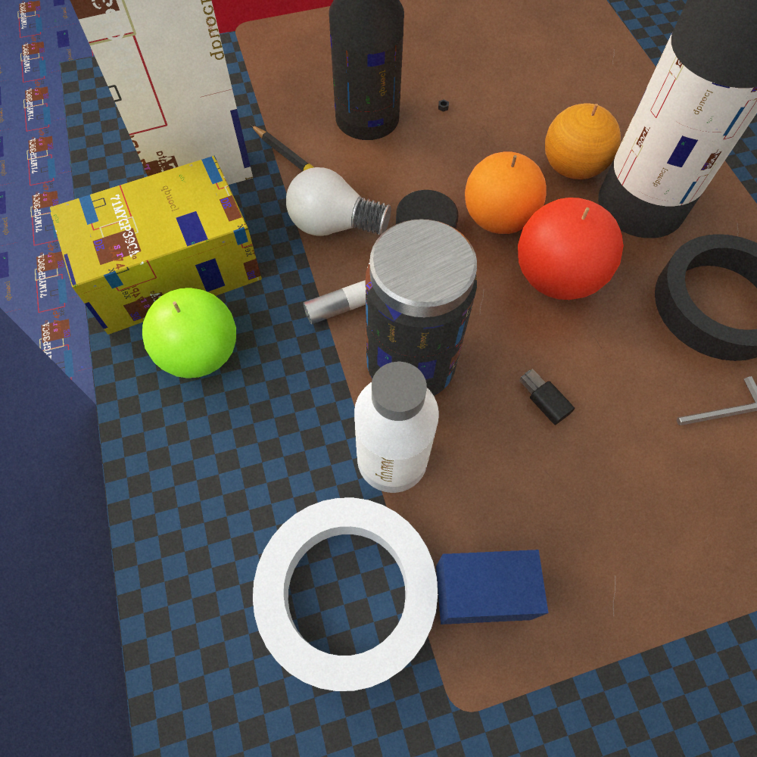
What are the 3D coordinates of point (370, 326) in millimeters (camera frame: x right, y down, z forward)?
(-5, -33, 403)

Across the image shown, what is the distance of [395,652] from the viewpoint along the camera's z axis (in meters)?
0.37

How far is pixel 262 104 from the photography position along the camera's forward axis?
601 millimetres

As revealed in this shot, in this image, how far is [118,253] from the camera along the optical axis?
1.447 feet

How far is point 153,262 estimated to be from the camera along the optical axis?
44.2cm

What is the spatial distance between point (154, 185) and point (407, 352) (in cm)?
23.8

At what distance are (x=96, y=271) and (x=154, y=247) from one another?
0.138ft

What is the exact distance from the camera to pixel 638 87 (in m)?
0.62

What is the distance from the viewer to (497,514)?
16.89 inches

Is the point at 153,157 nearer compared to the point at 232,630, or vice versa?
the point at 232,630

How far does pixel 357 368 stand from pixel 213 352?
10.8 centimetres

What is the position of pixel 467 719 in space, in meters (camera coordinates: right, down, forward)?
(0.053, 0.204, 0.375)

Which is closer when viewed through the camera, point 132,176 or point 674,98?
point 674,98

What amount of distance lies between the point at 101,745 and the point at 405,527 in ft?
2.51

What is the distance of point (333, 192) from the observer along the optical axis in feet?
1.61

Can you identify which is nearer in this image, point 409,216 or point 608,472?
point 608,472

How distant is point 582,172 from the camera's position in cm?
53.4

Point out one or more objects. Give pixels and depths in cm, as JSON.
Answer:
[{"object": "jar", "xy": [419, 298], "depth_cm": 35.0}, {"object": "block", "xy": [490, 587], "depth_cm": 36.6}]
